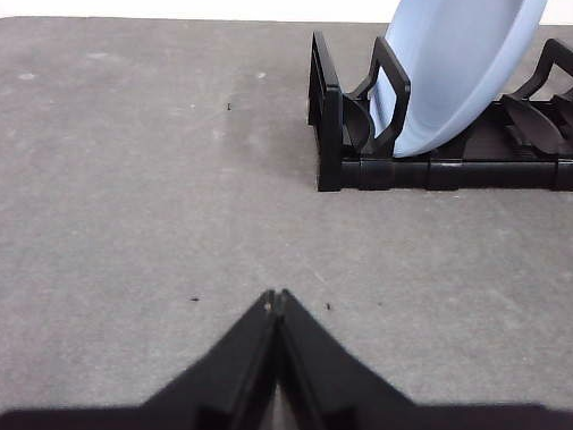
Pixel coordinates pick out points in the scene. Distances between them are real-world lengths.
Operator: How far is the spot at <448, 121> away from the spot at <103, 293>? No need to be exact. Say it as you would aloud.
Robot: Nine inches.
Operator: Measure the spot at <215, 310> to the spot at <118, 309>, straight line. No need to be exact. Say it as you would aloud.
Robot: Two inches.
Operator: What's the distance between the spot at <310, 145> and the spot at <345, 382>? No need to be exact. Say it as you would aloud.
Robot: Fourteen inches.
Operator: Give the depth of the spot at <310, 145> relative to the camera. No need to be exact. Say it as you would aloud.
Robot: Seventeen inches.
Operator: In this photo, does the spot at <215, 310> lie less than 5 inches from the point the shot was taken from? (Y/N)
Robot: N.
